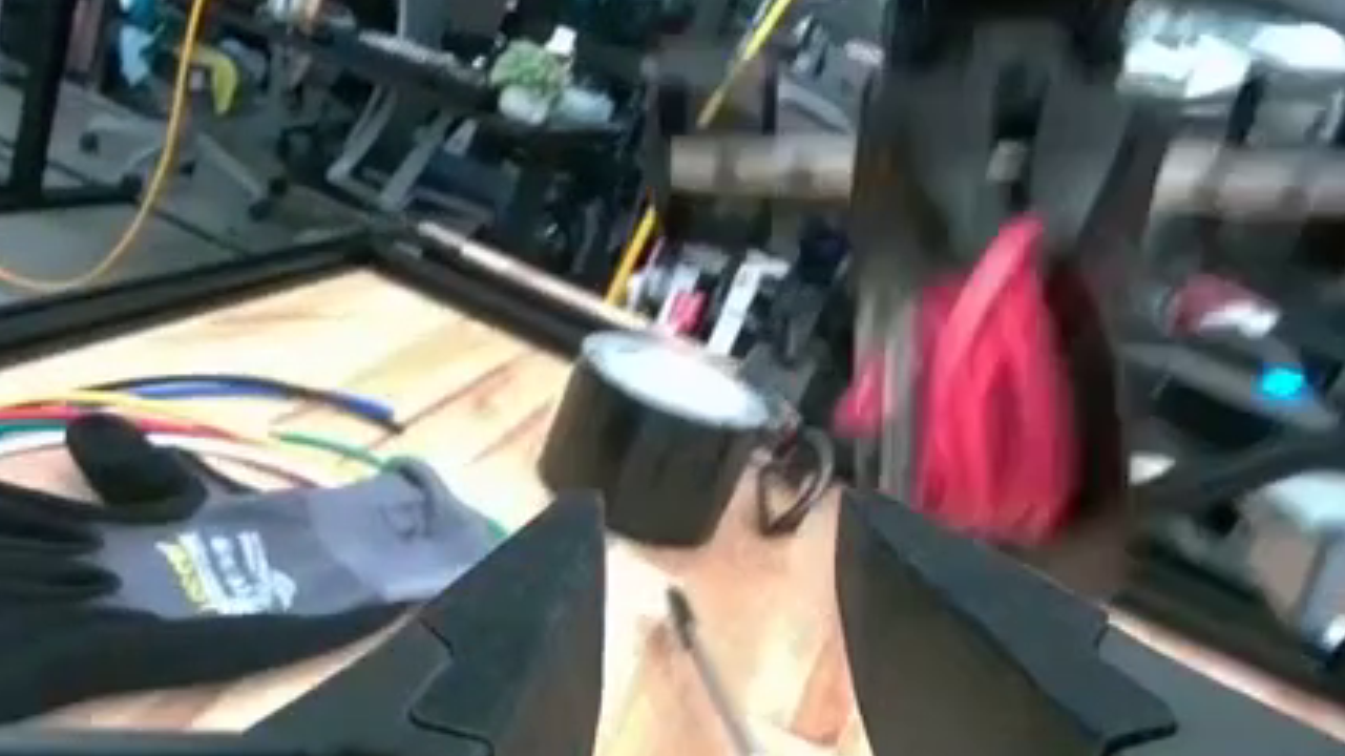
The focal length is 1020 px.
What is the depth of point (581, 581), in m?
0.082
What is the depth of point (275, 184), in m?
3.489
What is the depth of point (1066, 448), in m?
0.162
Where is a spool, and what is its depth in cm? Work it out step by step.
Position in the image: (663, 423)
Opposite edges: (565, 390), (736, 483)
Size in pixels = √((736 − 565)² + (483 − 390)²) = 195 px
Physical size ≈ 10.2 cm
Distance from the camera = focal length × physical size ÷ size in pixels = 1020 × 10.2 ÷ 195 = 53.4 cm
